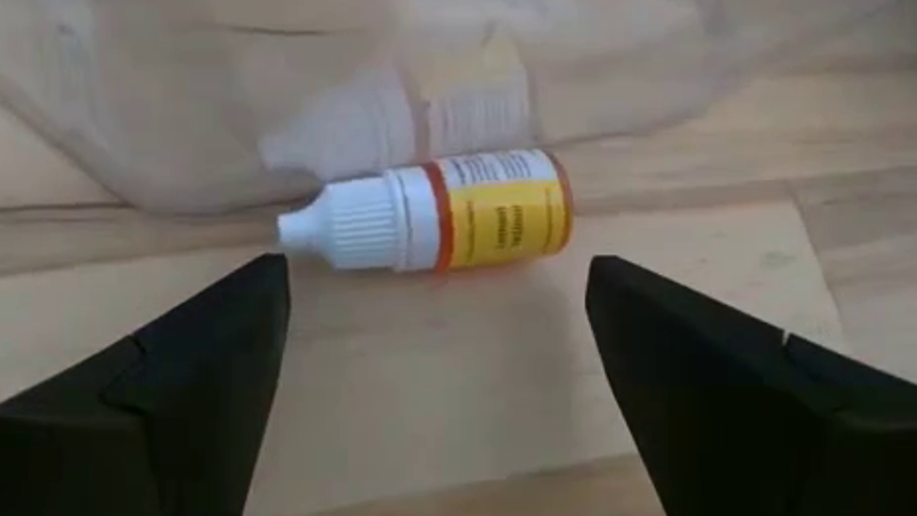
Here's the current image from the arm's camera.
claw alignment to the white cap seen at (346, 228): 16 millimeters to the left, 14 millimeters up.
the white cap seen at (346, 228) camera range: 100 millimeters.
